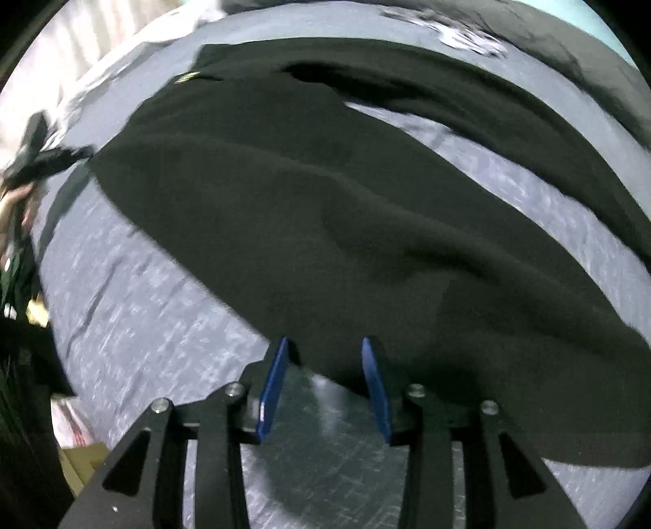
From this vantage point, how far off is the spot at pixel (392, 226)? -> Its depth is about 13.2 cm.
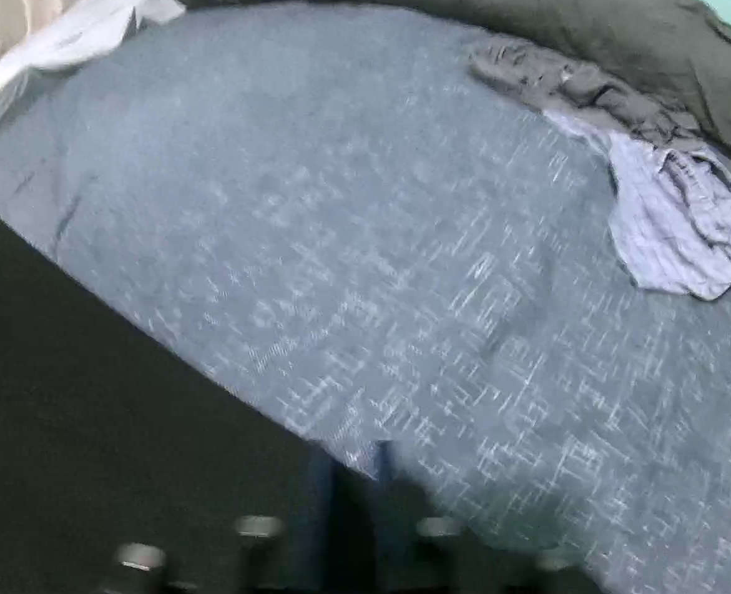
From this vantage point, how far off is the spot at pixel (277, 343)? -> Its depth is about 19.4 cm.
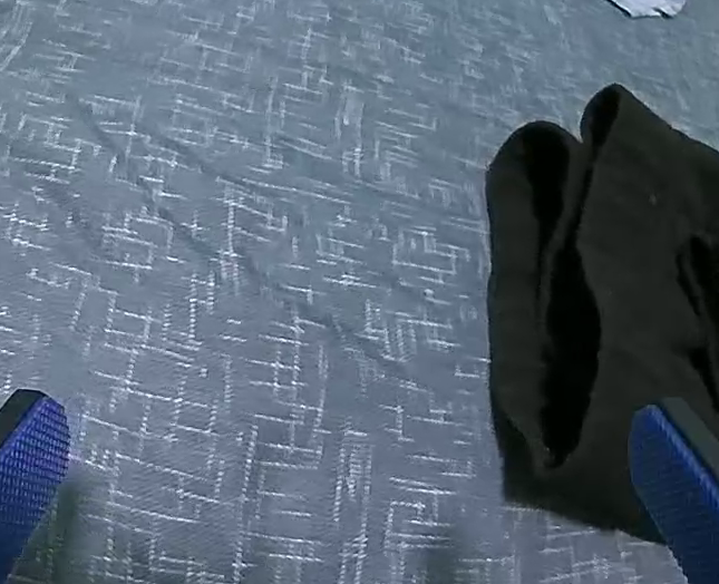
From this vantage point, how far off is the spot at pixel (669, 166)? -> Its depth is about 27.3 cm.
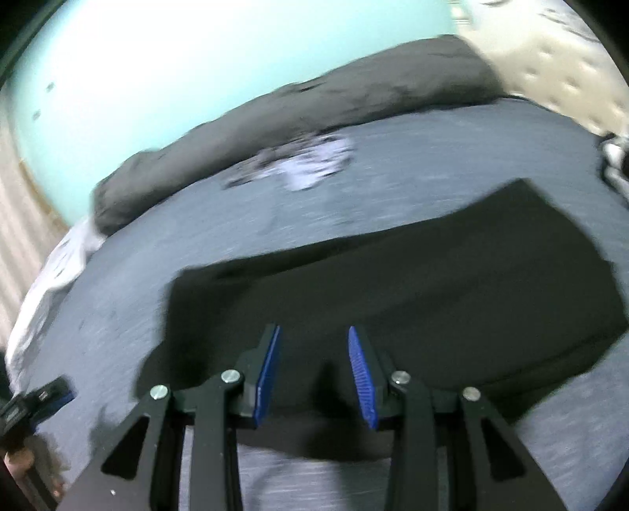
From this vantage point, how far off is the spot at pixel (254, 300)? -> Its depth is about 21.0 cm.
